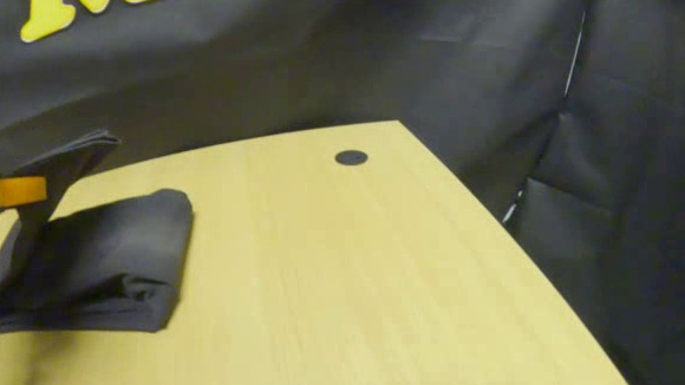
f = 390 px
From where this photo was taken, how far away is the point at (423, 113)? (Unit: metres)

0.812 m

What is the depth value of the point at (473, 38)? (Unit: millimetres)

725 mm

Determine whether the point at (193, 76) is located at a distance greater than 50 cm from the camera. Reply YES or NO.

YES

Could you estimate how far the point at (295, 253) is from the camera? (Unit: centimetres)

45.1 cm

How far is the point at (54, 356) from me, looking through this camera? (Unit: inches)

12.3 in

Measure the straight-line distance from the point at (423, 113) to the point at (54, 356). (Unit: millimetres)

820 mm

